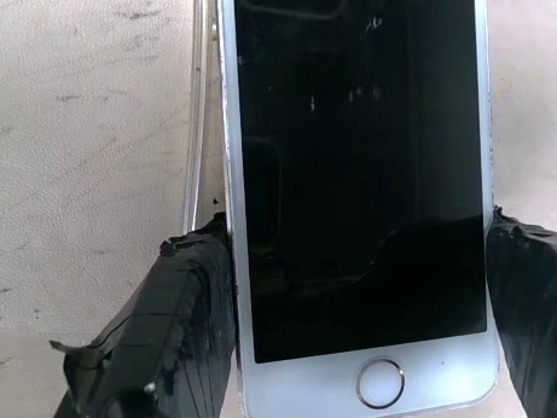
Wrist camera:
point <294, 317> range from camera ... 0.09 meters
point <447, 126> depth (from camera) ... 0.09 meters
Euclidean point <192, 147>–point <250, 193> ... 0.02 meters
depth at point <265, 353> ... 0.09 meters
